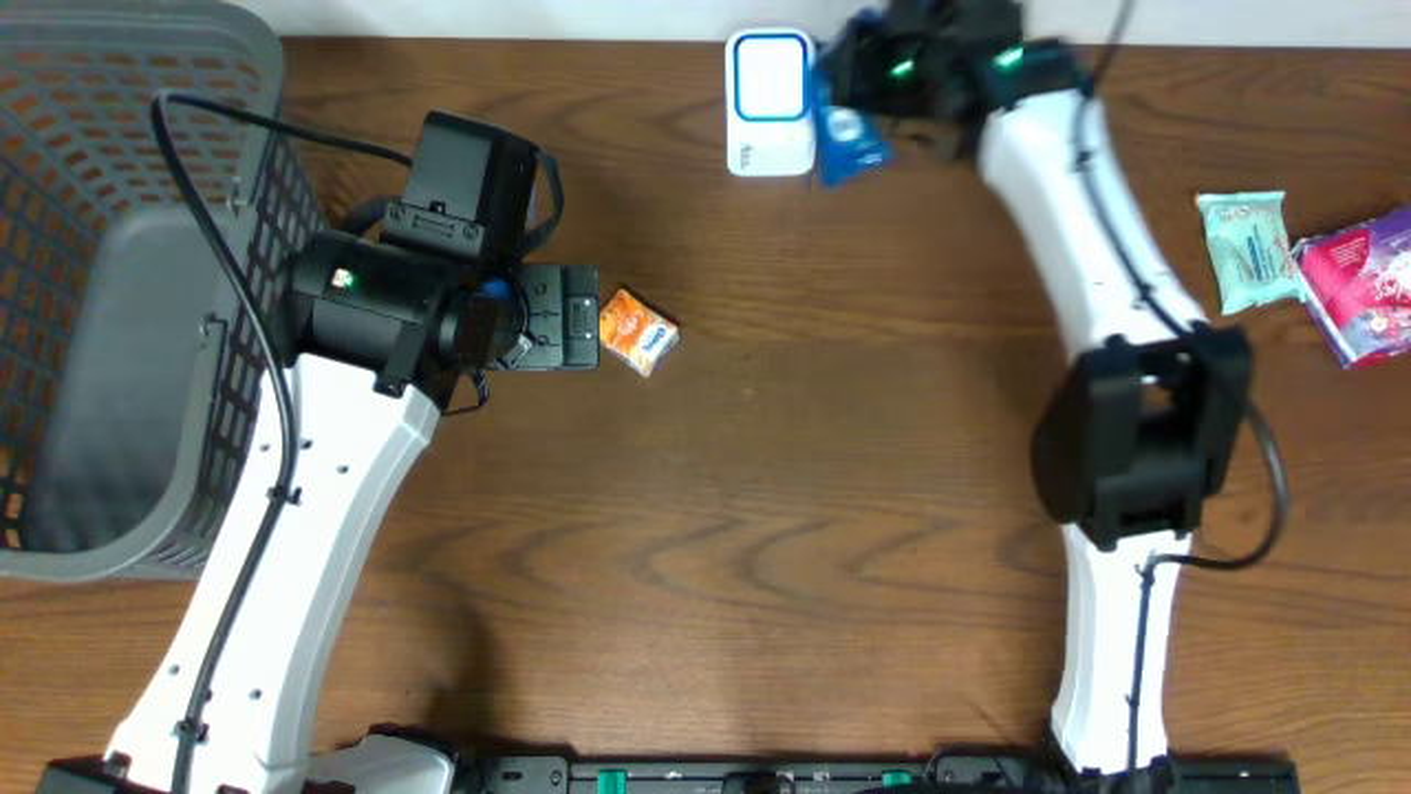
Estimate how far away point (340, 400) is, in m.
0.418
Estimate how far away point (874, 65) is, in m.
0.770
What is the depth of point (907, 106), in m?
0.763
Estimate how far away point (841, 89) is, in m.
0.770
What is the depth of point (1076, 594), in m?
0.641
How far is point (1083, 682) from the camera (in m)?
0.657
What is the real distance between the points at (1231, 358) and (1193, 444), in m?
0.064
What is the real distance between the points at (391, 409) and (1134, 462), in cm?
38.9
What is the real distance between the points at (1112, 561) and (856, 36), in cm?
42.5
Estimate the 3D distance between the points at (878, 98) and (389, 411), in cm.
51.0
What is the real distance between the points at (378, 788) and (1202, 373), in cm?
51.4
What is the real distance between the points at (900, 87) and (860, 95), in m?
0.040
